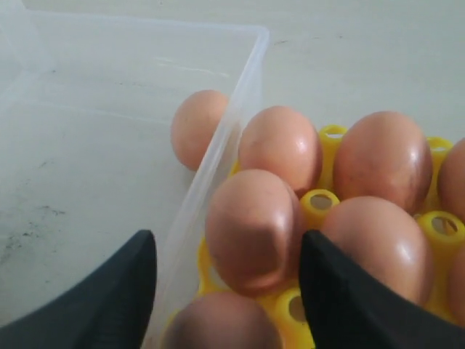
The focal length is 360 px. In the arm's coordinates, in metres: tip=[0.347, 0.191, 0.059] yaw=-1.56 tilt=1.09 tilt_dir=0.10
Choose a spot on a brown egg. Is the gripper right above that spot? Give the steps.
Brown egg: pixel (383, 160)
Going straight down, the gripper lands at: (235, 273)
Error right in the picture ≈ 0.061 m
Error up in the picture ≈ 0.041 m
Picture right, in the arm's axes = (cos(yaw), sin(yaw)) = (cos(-1.56), sin(-1.56)) = (0.011, -1.000)
Picture up, in the arm's axes = (-sin(yaw), cos(yaw)) = (1.000, 0.011)
Move = error right · picture right + error up · picture up = 0.061 · (0.011, -1.000) + 0.041 · (1.000, 0.011) = (0.042, -0.061) m
Goal = tip + move = (0.347, 0.191) + (0.042, -0.061) = (0.389, 0.130) m
Distance to move = √(0.042² + (-0.061)²) = 0.074 m
Lined up (within 0.02 m)? 0.074 ≥ 0.02, so no
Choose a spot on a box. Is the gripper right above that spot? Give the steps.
Box: pixel (94, 86)
Going straight down, the gripper lands at: (235, 273)
Error right in the picture ≈ -0.133 m
Error up in the picture ≈ 0.204 m
Picture right, in the arm's axes = (cos(yaw), sin(yaw)) = (cos(-1.56), sin(-1.56)) = (0.011, -1.000)
Picture up, in the arm's axes = (-sin(yaw), cos(yaw)) = (1.000, 0.011)
Move = error right · picture right + error up · picture up = -0.133 · (0.011, -1.000) + 0.204 · (1.000, 0.011) = (0.203, 0.135) m
Goal = tip + move = (0.347, 0.191) + (0.203, 0.135) = (0.550, 0.326) m
Distance to move = √(0.203² + 0.135²) = 0.244 m
Lined up (within 0.02 m)? 0.244 ≥ 0.02, so no
